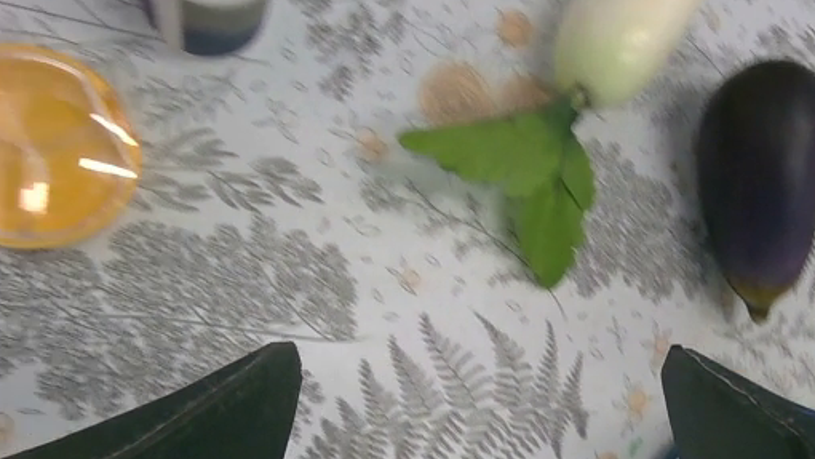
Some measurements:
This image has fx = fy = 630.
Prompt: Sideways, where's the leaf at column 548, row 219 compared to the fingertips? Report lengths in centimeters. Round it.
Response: 3 cm right

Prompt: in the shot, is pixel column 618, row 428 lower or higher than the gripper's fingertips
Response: lower

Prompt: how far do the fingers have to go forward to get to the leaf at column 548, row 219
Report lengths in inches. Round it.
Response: ~6 in

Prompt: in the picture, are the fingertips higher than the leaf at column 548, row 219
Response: no

